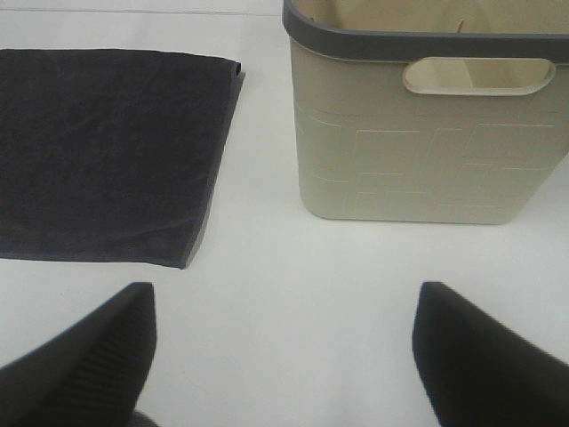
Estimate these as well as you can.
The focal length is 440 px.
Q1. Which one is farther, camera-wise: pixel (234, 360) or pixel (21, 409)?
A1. pixel (234, 360)

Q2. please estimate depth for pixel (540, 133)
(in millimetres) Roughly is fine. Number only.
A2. 321

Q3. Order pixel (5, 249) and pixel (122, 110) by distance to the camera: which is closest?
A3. pixel (5, 249)

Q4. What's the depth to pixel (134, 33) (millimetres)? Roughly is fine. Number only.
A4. 644

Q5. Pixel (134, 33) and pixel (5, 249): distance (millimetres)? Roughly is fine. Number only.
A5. 367

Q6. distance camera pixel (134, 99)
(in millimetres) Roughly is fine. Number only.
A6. 554

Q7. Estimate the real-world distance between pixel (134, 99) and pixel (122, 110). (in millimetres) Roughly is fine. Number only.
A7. 25

